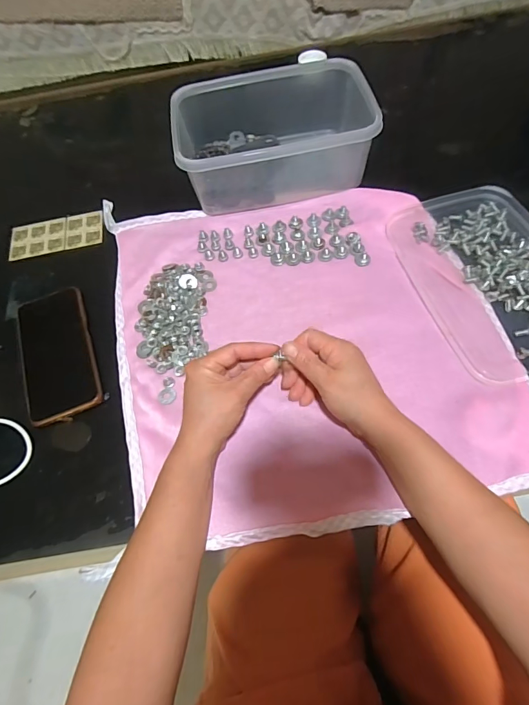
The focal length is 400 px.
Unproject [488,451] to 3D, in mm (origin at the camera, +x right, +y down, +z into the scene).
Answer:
(201, 89, 356)

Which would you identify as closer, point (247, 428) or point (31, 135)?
point (247, 428)

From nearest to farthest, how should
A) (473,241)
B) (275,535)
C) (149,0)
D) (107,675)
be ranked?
(107,675), (275,535), (473,241), (149,0)

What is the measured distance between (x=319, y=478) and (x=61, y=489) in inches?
9.74

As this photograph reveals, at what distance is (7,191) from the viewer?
22.51 inches

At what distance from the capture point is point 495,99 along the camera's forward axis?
66.3 centimetres

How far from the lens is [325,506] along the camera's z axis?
0.355 m

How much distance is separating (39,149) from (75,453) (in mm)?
497

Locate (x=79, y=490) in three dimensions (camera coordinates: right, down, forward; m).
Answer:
(-0.178, 0.133, 0.380)

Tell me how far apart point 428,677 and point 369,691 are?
0.199ft

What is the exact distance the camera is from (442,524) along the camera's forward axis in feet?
1.012

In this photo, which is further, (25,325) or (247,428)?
(25,325)

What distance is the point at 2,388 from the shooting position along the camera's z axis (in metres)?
0.429

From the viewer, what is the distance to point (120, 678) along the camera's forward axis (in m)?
0.267

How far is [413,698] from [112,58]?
1.349 metres

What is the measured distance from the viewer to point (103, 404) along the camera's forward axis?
419 millimetres

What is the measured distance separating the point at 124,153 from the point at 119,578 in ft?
1.920

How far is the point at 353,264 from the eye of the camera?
1.533 ft

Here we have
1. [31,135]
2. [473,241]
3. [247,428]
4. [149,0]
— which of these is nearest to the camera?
[247,428]

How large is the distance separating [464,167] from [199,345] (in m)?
0.616

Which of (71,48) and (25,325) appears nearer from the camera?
(25,325)

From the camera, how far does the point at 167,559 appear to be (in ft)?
1.008

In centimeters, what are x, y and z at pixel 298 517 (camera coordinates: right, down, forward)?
(3.0, 14.8, 35.5)
